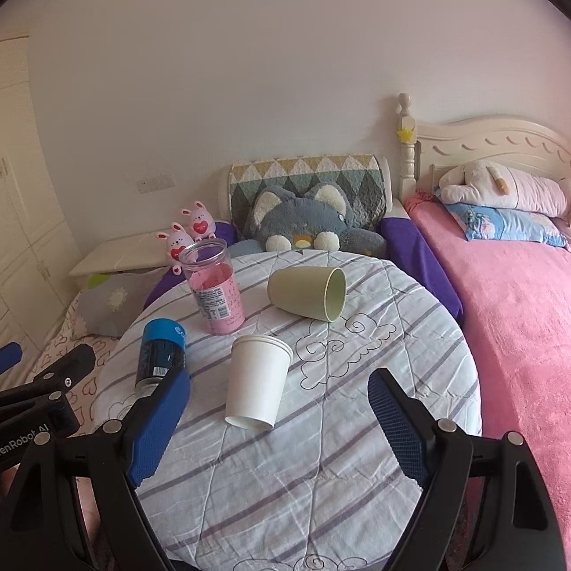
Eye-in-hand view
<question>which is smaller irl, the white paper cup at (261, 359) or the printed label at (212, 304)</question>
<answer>the printed label</answer>
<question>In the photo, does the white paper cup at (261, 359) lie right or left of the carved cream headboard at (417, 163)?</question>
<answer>left</answer>
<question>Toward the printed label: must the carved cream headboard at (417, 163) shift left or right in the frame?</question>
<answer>left</answer>
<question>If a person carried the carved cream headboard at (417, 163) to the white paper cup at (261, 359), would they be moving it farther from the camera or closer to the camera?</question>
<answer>closer</answer>
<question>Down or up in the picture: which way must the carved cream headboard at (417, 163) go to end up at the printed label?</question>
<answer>down</answer>
